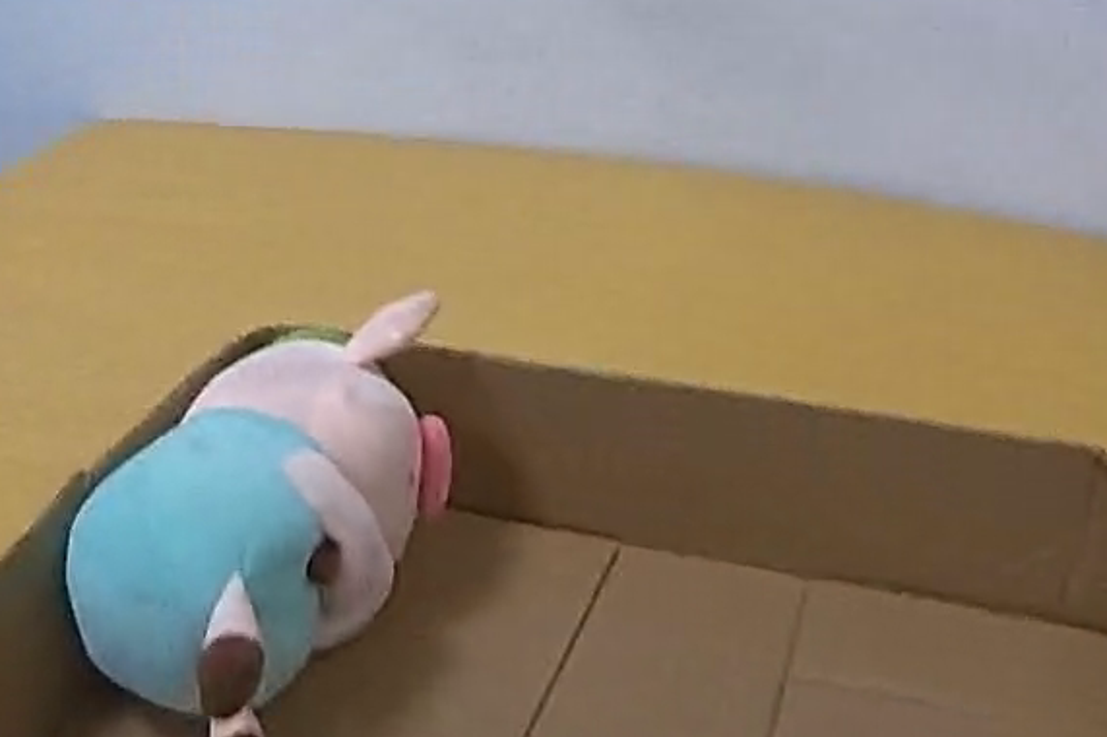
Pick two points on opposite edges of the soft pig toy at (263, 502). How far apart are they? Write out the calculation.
Physical span ≈ 10.3 cm
Edges: (159, 434), (394, 588)
Span in the image = sqrt((394 - 159)^2 + (588 - 434)^2) = 281 px
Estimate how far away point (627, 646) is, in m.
0.466
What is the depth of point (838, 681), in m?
0.450
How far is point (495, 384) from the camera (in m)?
0.502
